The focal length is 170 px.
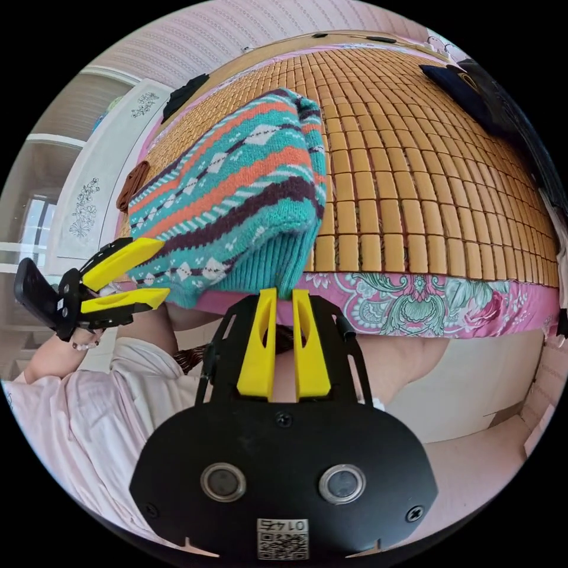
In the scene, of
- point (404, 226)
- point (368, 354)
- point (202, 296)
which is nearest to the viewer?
point (404, 226)

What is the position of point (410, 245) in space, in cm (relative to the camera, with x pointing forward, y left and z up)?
(13.7, -12.8, 4.4)

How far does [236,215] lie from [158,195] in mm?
278

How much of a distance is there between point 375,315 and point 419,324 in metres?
0.058

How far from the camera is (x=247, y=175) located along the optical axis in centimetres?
15.7

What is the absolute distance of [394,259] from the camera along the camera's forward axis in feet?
0.473

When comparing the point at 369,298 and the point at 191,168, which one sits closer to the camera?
the point at 369,298

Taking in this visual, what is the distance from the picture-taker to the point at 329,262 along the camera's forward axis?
172 mm

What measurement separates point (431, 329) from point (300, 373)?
0.189 m

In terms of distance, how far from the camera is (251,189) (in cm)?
15.4

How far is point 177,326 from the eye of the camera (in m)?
0.482

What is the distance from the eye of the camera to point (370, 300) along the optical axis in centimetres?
16.3

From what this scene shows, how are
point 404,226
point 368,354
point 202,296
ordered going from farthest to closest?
point 202,296
point 368,354
point 404,226

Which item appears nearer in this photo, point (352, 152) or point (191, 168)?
point (352, 152)

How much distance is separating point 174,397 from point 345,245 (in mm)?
363

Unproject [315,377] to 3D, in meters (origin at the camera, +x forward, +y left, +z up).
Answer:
(0.062, -0.013, -0.036)

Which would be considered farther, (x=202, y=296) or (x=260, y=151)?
(x=202, y=296)

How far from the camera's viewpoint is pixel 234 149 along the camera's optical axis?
159 millimetres

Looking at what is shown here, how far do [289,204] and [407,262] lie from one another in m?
0.130

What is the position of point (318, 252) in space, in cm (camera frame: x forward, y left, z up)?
(17.7, -3.7, 4.1)

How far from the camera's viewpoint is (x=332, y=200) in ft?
0.561

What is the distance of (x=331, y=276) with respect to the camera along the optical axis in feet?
0.573

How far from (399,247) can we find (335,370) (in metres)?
0.145
